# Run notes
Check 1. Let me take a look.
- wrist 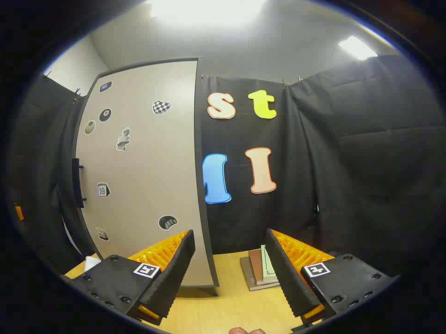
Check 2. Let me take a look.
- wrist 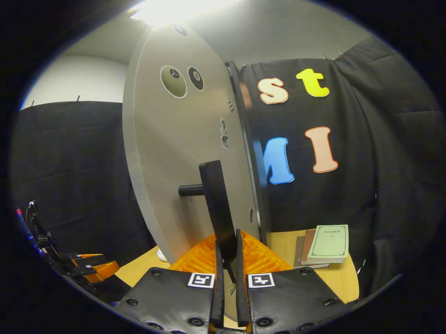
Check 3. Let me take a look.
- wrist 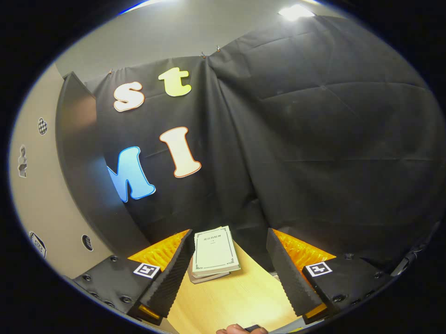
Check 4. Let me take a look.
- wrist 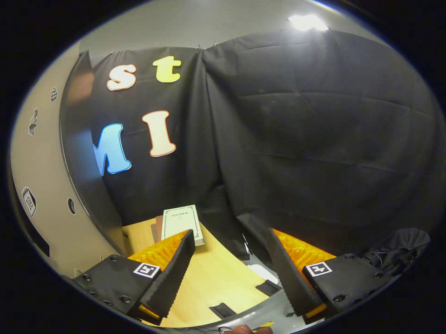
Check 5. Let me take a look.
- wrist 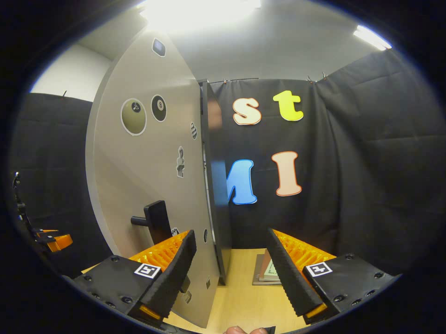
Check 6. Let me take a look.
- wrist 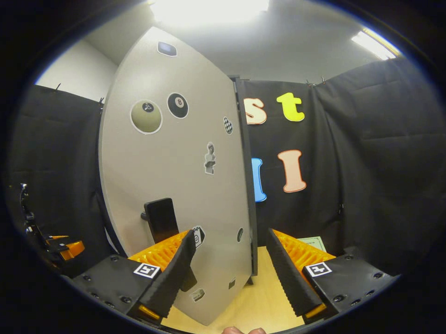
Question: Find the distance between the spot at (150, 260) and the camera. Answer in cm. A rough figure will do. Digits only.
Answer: 8

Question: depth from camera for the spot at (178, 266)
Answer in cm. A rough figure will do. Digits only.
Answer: 9

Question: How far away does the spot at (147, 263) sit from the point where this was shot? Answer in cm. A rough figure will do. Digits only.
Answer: 8

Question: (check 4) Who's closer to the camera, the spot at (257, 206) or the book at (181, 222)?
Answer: book at (181, 222)

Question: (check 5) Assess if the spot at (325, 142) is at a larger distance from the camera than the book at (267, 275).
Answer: Yes.

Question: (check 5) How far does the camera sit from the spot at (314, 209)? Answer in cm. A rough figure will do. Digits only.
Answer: 81

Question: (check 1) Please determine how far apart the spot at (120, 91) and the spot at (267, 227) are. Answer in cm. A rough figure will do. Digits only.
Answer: 119

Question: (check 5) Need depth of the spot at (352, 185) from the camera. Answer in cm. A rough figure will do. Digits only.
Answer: 59

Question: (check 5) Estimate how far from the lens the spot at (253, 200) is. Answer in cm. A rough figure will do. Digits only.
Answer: 87

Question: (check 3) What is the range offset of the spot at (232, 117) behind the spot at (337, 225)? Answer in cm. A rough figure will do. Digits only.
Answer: 32

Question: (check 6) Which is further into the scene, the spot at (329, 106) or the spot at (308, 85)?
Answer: spot at (308, 85)

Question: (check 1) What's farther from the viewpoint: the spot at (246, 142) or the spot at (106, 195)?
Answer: spot at (246, 142)

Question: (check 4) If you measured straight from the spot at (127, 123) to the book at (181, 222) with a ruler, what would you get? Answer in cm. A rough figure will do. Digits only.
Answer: 68

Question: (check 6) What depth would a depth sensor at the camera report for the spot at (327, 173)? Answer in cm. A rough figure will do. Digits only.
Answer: 86

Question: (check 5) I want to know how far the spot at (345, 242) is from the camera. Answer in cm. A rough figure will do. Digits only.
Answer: 54

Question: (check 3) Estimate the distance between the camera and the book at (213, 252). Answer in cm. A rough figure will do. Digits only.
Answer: 48

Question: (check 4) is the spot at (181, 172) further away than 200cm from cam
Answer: No.

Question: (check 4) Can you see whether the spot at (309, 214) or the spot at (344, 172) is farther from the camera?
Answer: spot at (309, 214)

